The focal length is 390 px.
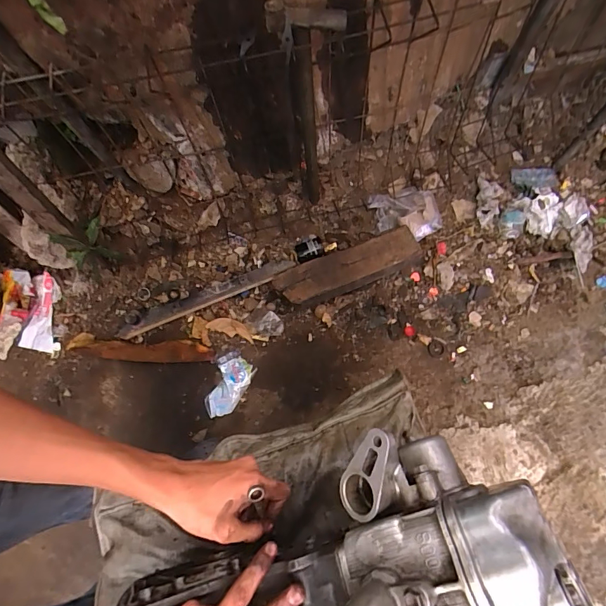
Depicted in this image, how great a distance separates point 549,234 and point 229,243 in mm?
1026

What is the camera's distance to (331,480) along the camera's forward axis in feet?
1.759

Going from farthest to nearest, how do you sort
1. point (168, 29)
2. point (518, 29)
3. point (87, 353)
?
point (87, 353)
point (518, 29)
point (168, 29)

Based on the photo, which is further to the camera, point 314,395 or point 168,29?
point 314,395

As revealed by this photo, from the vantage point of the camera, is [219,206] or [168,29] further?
[219,206]

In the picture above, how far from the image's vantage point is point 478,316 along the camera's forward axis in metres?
1.198

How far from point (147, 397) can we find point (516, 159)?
4.479ft

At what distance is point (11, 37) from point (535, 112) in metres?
1.351

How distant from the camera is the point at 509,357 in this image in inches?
45.43

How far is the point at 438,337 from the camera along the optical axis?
3.861 ft

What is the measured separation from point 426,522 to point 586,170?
1.458 meters

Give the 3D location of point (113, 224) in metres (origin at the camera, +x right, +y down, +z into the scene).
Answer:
(-0.538, -0.224, 1.101)

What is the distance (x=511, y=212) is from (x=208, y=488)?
1250 mm

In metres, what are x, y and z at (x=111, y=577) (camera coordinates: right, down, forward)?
(-0.243, 0.348, 0.511)

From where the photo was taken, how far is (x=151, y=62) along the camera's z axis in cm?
72.2

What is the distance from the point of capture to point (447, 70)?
3.026 ft

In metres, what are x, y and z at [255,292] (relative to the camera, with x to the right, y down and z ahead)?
(-0.149, -0.034, 1.234)

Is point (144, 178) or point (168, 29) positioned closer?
point (168, 29)

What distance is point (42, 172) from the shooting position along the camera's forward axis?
3.570 feet

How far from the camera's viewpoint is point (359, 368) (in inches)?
45.66

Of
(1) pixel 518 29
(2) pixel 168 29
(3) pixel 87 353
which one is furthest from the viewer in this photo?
(3) pixel 87 353

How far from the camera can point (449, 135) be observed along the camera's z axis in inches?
47.28

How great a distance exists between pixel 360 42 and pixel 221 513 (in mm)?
835
